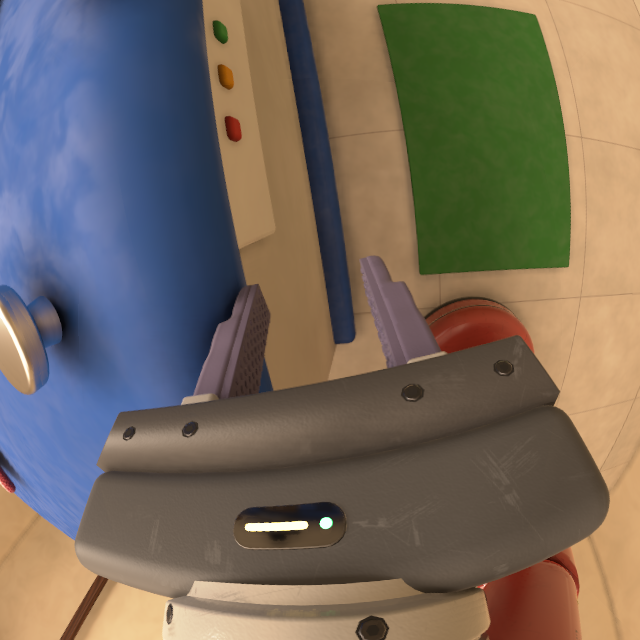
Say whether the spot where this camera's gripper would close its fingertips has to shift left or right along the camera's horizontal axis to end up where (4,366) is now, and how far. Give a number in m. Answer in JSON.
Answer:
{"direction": "left", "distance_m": 0.157}

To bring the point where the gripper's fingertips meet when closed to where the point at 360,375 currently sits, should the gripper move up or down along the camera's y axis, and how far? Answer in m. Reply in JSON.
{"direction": "down", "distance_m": 0.028}

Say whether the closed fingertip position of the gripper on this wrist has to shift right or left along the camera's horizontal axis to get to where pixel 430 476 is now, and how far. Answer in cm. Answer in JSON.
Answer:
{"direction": "right", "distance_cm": 2.1}

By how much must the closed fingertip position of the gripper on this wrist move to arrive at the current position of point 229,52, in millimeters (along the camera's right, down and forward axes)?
(-126, -366, 157)

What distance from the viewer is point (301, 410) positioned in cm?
6.2

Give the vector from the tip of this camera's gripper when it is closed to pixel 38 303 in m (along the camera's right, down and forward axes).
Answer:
(-0.140, 0.008, -0.042)

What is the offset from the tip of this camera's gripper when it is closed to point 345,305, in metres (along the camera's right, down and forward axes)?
(0.086, -0.031, 0.842)

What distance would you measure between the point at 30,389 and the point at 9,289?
1.86 inches

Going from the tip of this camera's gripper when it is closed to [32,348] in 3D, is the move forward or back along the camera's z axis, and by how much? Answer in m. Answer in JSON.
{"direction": "back", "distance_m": 0.060}

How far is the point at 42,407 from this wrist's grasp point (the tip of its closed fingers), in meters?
0.235

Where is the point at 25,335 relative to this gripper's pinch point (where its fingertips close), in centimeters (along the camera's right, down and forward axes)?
(-12.2, 2.3, -6.4)

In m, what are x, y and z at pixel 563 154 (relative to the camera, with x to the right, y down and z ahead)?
(0.806, -0.548, 0.687)

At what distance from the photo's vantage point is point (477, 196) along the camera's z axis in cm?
81.8

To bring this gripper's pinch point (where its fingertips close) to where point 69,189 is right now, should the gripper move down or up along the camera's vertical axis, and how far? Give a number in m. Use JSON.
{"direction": "up", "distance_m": 0.039}

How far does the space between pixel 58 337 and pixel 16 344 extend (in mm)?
37

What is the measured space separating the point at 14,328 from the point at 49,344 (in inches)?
1.43

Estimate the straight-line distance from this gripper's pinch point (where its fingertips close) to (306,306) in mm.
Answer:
575

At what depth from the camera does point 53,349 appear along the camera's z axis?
0.434ft

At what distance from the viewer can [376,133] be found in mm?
818

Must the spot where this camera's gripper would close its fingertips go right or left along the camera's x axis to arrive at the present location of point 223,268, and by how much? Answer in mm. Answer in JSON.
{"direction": "left", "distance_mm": 41}
